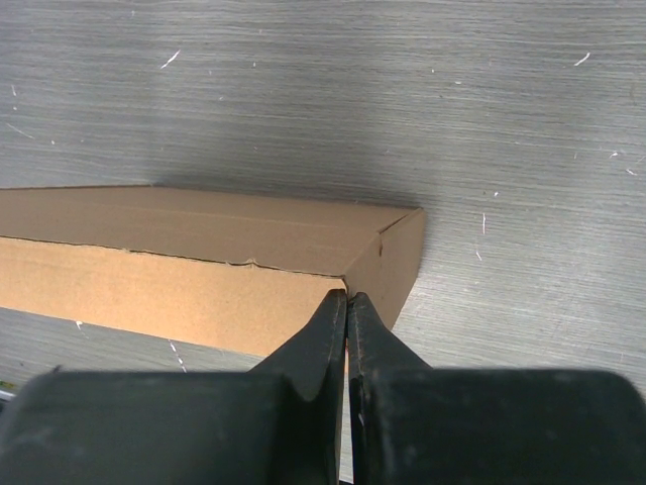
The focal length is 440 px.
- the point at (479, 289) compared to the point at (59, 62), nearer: point at (479, 289)
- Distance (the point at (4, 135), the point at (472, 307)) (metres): 0.501
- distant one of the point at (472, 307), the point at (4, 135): point at (4, 135)
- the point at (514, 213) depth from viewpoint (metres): 0.332
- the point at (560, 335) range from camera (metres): 0.334
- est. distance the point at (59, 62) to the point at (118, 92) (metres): 0.074
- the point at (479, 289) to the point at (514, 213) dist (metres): 0.067
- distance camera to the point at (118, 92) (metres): 0.427
